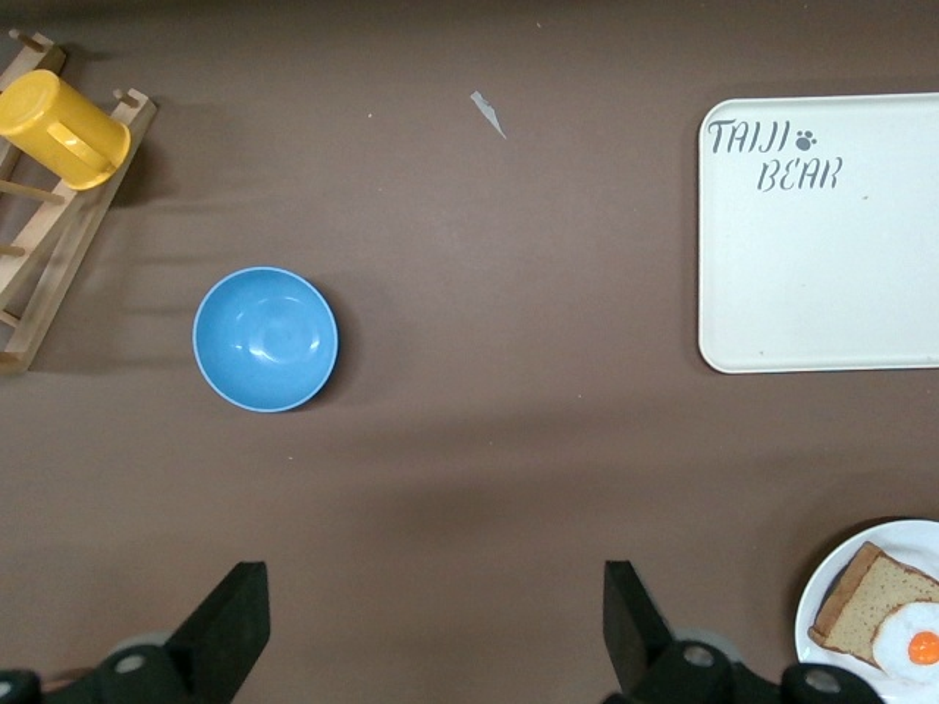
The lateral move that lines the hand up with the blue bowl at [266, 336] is 0.20 meters left.
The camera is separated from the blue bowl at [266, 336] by 0.56 meters.
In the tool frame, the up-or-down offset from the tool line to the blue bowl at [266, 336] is 0.05 meters up.
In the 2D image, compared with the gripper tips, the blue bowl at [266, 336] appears higher.
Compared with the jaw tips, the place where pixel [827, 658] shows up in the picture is lower.
